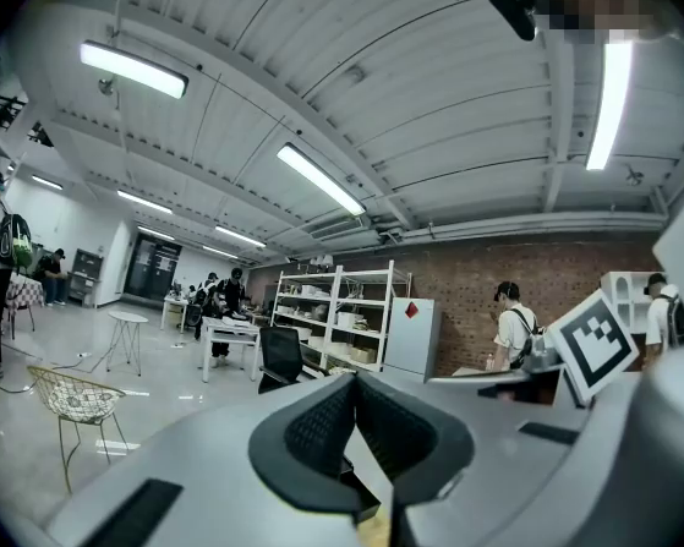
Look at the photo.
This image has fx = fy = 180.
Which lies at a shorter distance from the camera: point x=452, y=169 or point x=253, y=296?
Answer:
The nearer one is point x=452, y=169.
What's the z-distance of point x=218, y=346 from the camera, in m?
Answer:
Estimated at 2.67 m.
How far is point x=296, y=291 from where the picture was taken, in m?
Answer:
Around 3.82 m.
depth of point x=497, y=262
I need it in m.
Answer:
The depth is 2.00 m.
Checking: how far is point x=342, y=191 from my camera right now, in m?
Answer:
Approximately 1.97 m.
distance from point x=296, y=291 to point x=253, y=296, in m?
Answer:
Estimated: 2.26 m.
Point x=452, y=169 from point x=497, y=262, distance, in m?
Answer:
Somewhere around 1.34 m.
